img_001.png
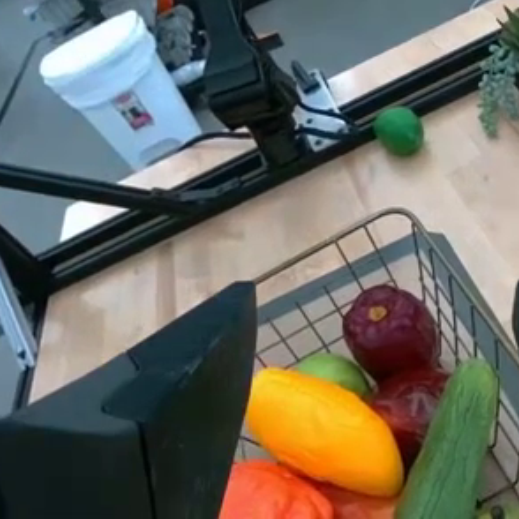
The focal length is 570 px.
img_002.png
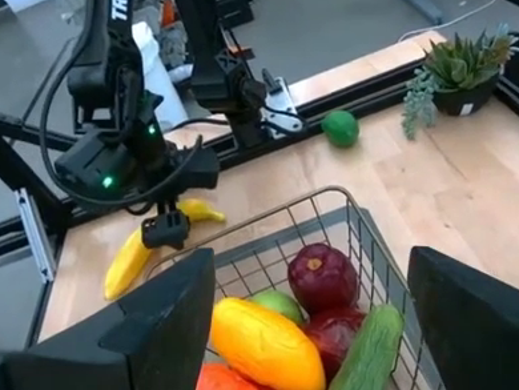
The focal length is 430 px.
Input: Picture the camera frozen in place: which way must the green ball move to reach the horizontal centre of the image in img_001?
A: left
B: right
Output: A: left
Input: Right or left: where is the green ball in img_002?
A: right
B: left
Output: A: right
